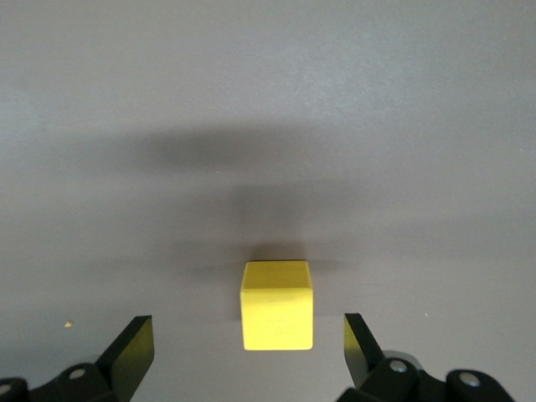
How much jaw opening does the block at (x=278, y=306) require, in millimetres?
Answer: 51mm
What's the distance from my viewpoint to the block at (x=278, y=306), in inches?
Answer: 8.8in
